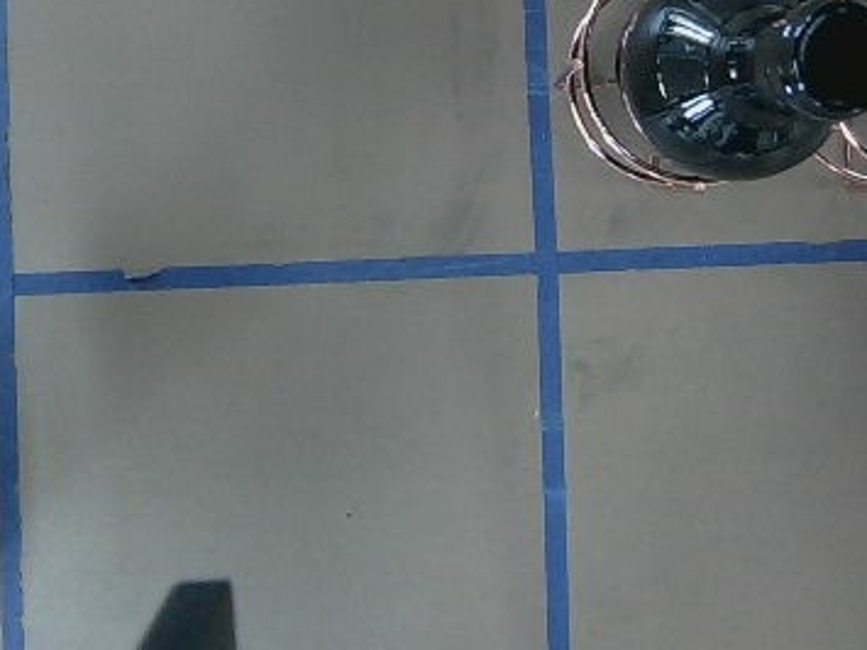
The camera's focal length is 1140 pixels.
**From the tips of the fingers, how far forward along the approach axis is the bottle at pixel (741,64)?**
Approximately 16.2 cm.

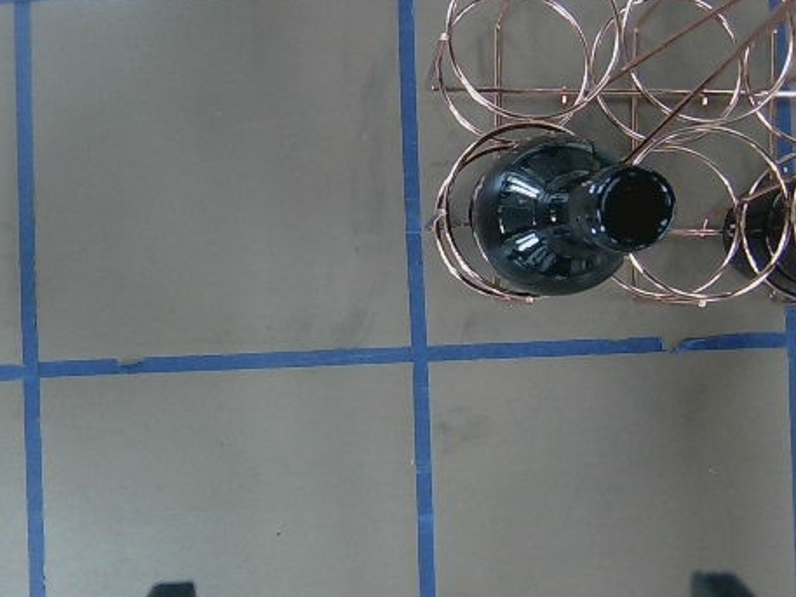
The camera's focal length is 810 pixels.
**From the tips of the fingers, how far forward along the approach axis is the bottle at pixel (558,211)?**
Approximately 16.4 cm.

